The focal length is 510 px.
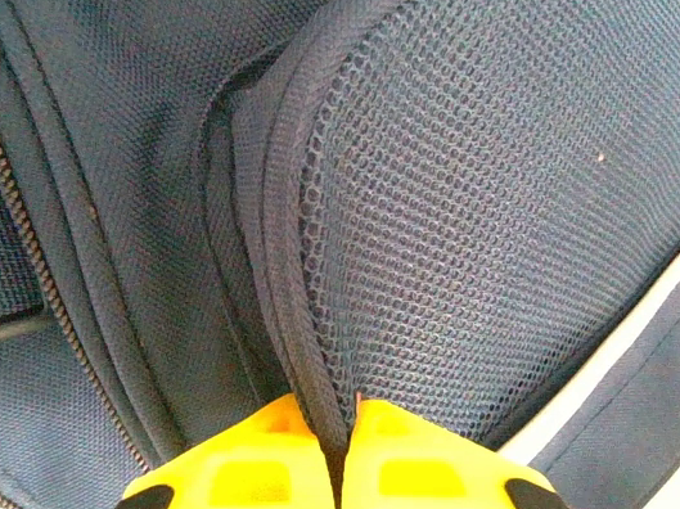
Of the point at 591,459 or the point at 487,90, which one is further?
the point at 591,459

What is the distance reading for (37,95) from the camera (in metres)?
0.076

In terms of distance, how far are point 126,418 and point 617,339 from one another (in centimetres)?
12.7

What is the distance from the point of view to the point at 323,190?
7.4 centimetres

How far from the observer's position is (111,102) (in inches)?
3.28

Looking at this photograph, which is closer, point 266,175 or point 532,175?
point 266,175

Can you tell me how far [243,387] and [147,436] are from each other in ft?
0.072

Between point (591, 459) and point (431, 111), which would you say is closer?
point (431, 111)

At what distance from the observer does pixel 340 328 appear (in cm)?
8.1

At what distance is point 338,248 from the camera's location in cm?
7.9

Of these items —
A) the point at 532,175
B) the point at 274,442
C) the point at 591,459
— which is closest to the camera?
the point at 274,442

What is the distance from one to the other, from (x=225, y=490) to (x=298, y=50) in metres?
0.062

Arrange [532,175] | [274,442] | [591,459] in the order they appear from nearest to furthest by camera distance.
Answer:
1. [274,442]
2. [532,175]
3. [591,459]

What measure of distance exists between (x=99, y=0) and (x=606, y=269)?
5.11 inches

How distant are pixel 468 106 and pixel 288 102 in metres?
0.035

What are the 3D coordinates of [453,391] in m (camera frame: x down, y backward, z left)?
(0.028, -0.106, -0.023)

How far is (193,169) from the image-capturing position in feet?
0.306

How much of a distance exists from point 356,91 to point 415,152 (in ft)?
0.053

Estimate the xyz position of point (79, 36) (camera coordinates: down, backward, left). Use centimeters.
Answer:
(-3.5, -7.9, 4.2)

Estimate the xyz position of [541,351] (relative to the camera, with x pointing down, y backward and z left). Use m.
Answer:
(0.023, -0.123, -0.049)

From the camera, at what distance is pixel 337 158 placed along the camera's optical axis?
7.5cm

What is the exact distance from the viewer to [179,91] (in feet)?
0.296

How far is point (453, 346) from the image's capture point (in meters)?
0.103
